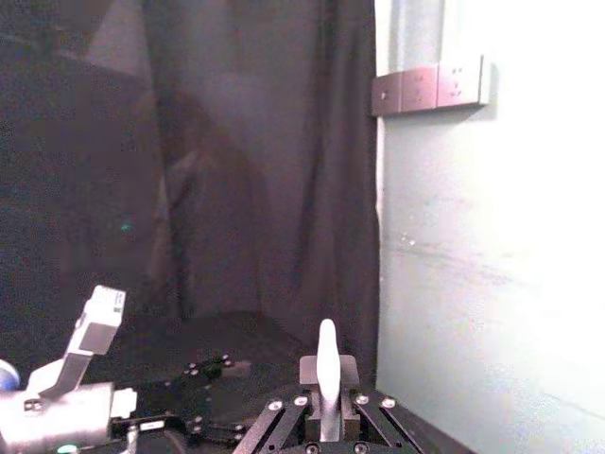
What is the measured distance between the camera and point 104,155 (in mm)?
732

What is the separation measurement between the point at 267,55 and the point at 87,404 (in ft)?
2.412

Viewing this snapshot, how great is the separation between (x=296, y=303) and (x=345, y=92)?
54.0cm

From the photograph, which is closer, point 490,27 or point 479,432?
point 490,27

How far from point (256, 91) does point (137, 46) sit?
251 mm

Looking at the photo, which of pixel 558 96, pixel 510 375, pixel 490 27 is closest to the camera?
pixel 558 96

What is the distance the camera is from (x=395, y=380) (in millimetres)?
984

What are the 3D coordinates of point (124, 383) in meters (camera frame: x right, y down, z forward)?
(-0.316, 0.277, 0.656)

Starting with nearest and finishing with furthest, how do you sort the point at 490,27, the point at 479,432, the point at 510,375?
the point at 490,27 < the point at 510,375 < the point at 479,432

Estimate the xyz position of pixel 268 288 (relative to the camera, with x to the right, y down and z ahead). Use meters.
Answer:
(-0.084, 0.156, 0.951)

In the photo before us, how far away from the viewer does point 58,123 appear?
68.8 cm

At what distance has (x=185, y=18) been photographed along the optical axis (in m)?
0.754

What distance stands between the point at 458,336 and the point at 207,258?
0.597 meters

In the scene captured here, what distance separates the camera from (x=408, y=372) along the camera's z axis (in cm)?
94.5

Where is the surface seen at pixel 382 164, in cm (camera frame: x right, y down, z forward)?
(20.2, -15.9, 93.5)

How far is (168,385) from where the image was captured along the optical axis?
0.416 meters

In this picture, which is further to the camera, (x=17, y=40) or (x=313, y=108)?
(x=313, y=108)

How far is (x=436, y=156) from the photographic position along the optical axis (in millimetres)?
815

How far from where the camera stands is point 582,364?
2.096 feet

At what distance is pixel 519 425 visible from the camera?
0.736m

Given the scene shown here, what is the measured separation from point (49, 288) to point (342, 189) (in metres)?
0.671

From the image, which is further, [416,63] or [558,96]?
[416,63]

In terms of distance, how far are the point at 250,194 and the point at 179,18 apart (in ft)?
1.286
